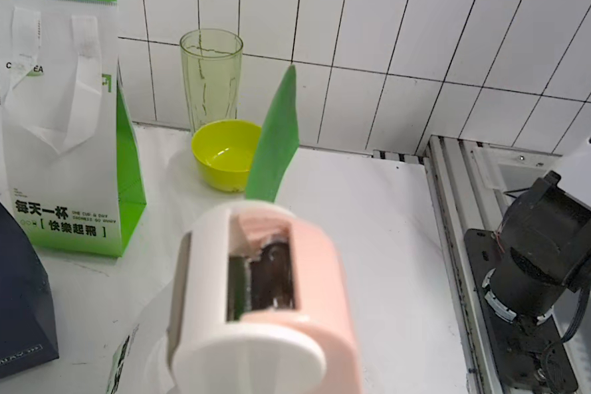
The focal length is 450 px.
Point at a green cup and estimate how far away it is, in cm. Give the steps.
Pixel: (211, 48)
Edges: (184, 81), (240, 77)
Span in the image = √((240 − 184)² + (81 − 77)²) = 56 px
True span ≈ 7.5 cm
Distance from the camera = focal length × true span / span in the image = 450 × 7.5 / 56 = 60.3 cm
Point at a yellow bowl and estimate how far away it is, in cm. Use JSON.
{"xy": [225, 141], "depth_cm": 63.1}
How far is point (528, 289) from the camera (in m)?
0.437
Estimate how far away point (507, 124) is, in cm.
67.8
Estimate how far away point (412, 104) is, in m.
0.680
